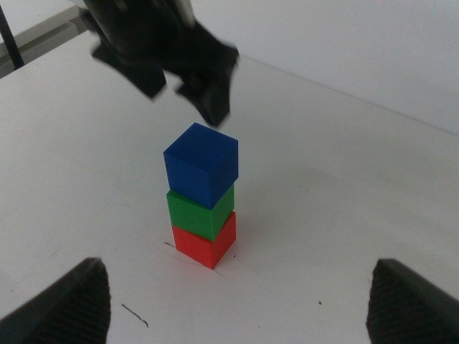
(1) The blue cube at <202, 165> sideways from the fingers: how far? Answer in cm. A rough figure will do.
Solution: Left 2 cm
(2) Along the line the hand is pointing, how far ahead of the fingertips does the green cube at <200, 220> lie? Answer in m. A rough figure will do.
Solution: About 0.28 m
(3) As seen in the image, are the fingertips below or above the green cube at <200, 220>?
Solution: Below
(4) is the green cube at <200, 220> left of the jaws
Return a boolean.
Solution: True
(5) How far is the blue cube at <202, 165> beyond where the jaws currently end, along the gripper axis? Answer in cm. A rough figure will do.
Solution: About 25 cm
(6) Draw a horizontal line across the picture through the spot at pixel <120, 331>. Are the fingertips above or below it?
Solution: Above
